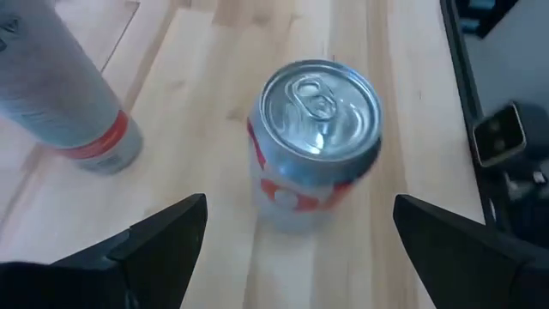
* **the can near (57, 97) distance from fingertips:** 14.8 centimeters
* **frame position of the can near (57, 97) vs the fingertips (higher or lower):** higher
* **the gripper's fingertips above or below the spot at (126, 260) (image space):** above
